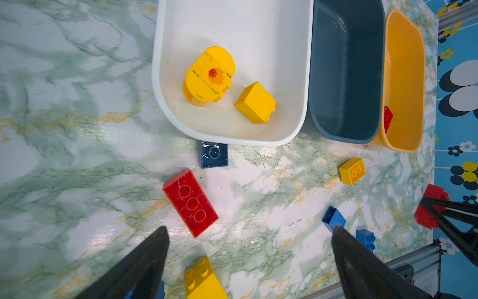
Someone says the small blue lego near [332, 219] is nearer to the camera than the red lego near [183, 190]. Are they right? Answer: No
Which way, rightward or leftward in the camera's view, must the red lego near [183, 190] be slid to knock into the small blue lego near [332, 219]? Answer: Rightward
Suppose you skip the small blue lego near [332, 219] except when it is nearer the camera than the red lego near [183, 190]. Do you skip the small blue lego near [332, 219]? Answer: Yes
Suppose the picture is mirrored top-to-bottom. Is the small blue lego near [332, 219] then to the right or left of the yellow lego near [256, 103]? Answer: Right
If the yellow lego near [256, 103] drifted to the left in the image, would it gain clearance from the red lego near [183, 190]? Answer: No
Would the yellow lego near [256, 103] have a smaller row number than the red lego near [183, 190] in an image array where row 0 is the top? Answer: Yes
